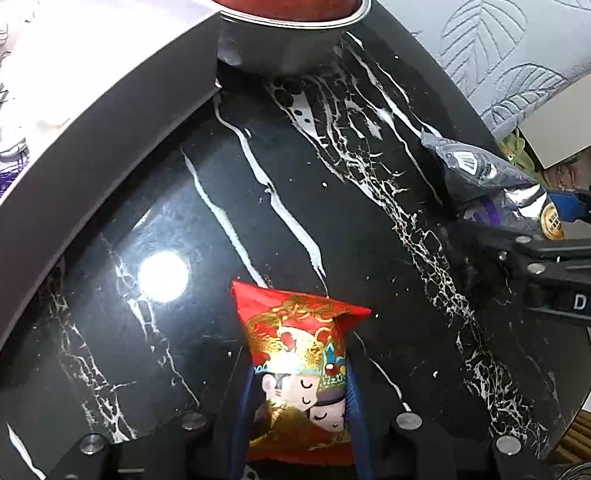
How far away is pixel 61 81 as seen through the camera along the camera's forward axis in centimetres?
15.3

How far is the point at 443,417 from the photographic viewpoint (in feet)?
0.512

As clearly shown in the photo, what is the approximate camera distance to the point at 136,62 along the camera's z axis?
0.106 m

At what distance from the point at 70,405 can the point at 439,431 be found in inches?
6.00

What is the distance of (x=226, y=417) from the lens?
0.077 meters

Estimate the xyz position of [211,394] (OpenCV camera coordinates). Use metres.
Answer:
(-0.024, 0.044, 0.088)

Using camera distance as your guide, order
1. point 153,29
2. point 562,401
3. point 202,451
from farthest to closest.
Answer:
point 562,401 → point 153,29 → point 202,451

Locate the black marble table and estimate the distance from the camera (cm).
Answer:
(167, 205), 15.4 cm

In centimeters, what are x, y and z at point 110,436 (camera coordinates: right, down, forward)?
(-8.6, 8.8, 11.9)

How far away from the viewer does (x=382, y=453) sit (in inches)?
2.64

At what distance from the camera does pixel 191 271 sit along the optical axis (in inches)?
5.84

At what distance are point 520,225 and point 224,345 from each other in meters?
0.170

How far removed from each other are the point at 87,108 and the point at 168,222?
0.069 m

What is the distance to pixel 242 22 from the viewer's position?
129 millimetres

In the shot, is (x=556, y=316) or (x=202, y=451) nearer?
(x=202, y=451)

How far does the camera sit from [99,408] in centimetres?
12.1

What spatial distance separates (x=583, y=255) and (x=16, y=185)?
0.703 feet

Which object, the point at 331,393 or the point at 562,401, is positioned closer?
the point at 331,393
